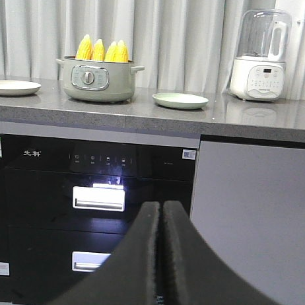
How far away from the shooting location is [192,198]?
3.423 feet

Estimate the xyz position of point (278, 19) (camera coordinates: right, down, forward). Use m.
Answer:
(0.505, -0.535, 1.293)

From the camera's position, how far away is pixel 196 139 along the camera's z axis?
0.98 m

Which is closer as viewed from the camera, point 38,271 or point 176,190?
point 176,190

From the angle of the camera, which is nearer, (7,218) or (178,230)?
(178,230)

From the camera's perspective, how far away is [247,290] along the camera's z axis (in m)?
0.07

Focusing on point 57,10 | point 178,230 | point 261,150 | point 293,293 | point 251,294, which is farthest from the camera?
point 57,10

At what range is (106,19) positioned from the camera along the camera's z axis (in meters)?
1.48

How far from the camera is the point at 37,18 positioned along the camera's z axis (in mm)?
1483

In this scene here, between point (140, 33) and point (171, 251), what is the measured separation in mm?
1523

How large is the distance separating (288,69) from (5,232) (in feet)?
4.39

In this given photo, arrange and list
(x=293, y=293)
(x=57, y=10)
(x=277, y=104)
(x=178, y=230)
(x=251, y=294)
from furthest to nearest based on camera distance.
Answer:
(x=57, y=10) > (x=277, y=104) > (x=293, y=293) > (x=178, y=230) > (x=251, y=294)

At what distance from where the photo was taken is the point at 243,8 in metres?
1.41

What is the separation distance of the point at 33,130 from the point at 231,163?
0.60 meters

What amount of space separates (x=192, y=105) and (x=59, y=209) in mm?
549

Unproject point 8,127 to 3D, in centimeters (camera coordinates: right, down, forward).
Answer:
(-42.8, -7.4, 98.8)

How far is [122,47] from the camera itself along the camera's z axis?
1167 mm

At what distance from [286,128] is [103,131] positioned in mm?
538

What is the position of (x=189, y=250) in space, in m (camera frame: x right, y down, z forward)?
(0.009, 0.025, 0.084)

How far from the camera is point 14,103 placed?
0.99 meters

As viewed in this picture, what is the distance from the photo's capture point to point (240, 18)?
4.674 ft

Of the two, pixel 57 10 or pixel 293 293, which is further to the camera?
pixel 57 10

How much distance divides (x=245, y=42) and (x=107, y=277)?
151.3cm
